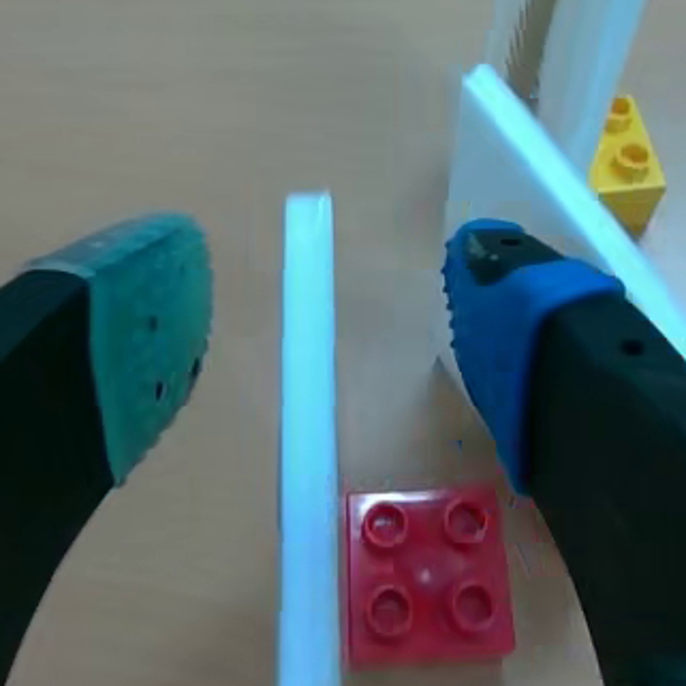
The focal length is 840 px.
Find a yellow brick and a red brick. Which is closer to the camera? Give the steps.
Yellow brick: pixel (629, 161), depth: about 22.3 cm
Red brick: pixel (430, 575), depth: about 17.8 cm
Comparison: 17.8 < 22.3
Closer: red brick
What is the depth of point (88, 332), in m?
0.091
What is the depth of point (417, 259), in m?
0.241
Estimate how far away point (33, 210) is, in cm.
24.8
